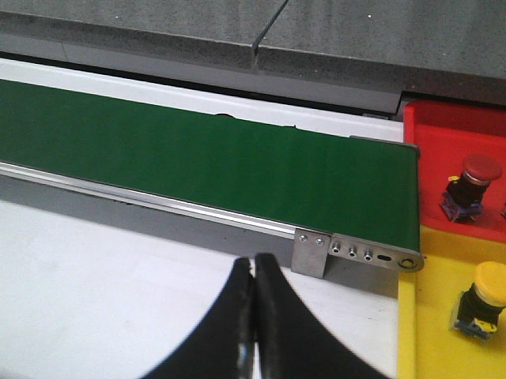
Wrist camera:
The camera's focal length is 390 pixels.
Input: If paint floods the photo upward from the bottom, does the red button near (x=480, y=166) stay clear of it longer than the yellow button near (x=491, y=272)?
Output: yes
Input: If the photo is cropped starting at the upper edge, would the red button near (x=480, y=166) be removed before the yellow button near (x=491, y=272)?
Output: yes
